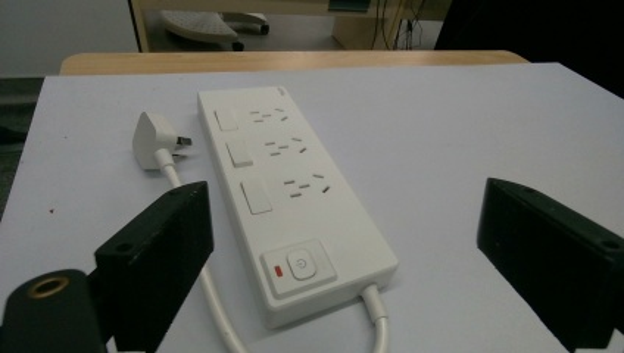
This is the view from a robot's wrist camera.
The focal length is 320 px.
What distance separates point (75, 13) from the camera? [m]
Close to 1.178 m.

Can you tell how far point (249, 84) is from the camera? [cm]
Approximately 36.6 cm.

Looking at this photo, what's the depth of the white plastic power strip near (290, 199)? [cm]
The depth is 21.9 cm.

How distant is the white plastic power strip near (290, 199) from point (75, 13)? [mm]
Somewhere around 1432 mm.

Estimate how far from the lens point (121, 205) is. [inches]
The depth is 8.7 in.

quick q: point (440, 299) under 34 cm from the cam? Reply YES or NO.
YES

